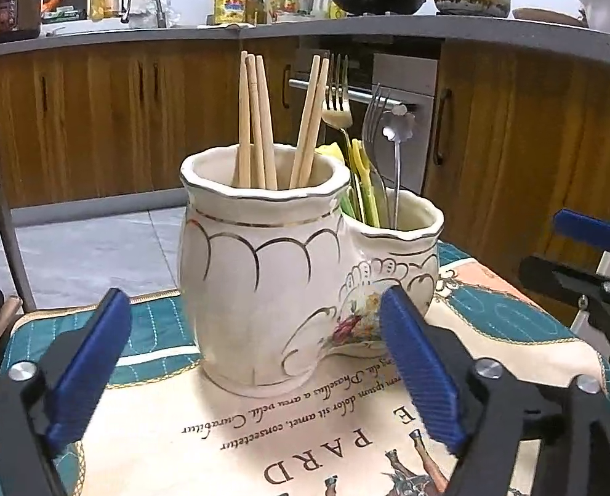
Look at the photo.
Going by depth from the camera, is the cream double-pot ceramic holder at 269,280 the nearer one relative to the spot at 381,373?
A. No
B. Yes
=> B
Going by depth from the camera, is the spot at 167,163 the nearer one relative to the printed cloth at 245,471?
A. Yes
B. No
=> B
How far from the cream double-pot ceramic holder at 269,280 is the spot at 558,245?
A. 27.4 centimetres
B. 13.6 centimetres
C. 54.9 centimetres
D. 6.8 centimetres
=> C
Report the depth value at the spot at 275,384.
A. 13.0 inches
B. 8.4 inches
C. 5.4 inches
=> B
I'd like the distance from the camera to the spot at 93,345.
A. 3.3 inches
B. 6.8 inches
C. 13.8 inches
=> A
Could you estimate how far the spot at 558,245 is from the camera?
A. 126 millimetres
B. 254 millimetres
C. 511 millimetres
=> C
